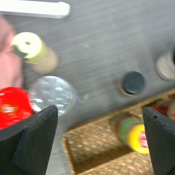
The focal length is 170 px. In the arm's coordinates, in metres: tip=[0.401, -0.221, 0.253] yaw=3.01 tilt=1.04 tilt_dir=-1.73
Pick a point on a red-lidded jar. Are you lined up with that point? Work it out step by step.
Red-lidded jar: pixel (8, 107)
Spot straight below the gripper: (97, 113)
Error right in the picture ≈ -0.131 m
Error up in the picture ≈ 0.007 m
Picture right, in the arm's axes = (cos(yaw), sin(yaw)) = (cos(3.01), sin(3.01)) = (-0.991, 0.131)
Picture up, in the arm's axes = (-sin(yaw), cos(yaw)) = (-0.131, -0.991)
Move = error right · picture right + error up · picture up = -0.131 · (-0.991, 0.131) + 0.007 · (-0.131, -0.991) = (0.129, -0.024) m
New position = tip + move = (0.401, -0.221) + (0.129, -0.024) = (0.530, -0.245) m
Length of the move = √(0.129² + (-0.024)²) = 0.131 m
Lined up (within 0.02 m)? 0.131 ≥ 0.02, so no
